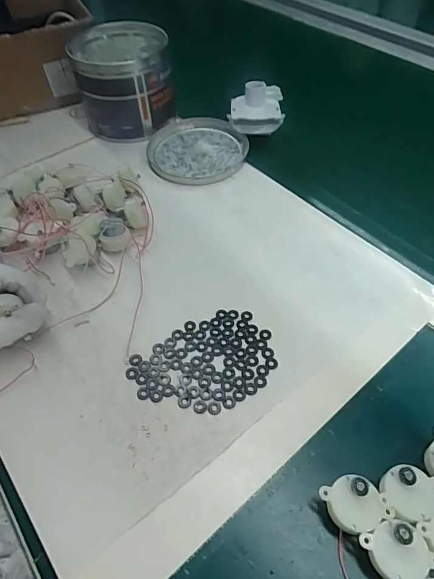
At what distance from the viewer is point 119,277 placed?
39.4 centimetres

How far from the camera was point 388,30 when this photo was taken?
72.6cm

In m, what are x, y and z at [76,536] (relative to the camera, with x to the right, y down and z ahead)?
(-0.094, 0.164, 0.262)

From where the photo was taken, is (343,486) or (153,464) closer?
(343,486)

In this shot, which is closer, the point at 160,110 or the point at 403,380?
the point at 403,380

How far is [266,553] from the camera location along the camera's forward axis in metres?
0.254

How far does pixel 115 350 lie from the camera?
34.3 cm

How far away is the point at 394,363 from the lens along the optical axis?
0.332m

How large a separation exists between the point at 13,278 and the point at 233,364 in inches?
7.77

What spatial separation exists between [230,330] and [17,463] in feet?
0.637

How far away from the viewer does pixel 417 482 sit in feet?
0.815

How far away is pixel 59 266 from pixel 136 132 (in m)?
0.227

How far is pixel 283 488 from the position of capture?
27.6 centimetres

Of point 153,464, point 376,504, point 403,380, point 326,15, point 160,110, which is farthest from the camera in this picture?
point 326,15

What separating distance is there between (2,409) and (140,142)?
375 millimetres

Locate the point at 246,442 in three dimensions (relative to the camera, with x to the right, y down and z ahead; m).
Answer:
(0.022, 0.114, 0.295)

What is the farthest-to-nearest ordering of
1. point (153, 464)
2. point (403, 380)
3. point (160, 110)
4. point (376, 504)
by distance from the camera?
point (160, 110)
point (403, 380)
point (153, 464)
point (376, 504)

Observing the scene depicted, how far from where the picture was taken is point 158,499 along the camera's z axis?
0.895 feet

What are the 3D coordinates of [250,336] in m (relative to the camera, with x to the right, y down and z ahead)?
(0.030, 0.042, 0.351)

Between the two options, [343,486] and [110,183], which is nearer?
[343,486]

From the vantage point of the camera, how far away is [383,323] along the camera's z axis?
13.82 inches

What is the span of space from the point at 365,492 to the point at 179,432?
0.134 meters

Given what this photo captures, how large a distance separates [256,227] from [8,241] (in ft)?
0.854
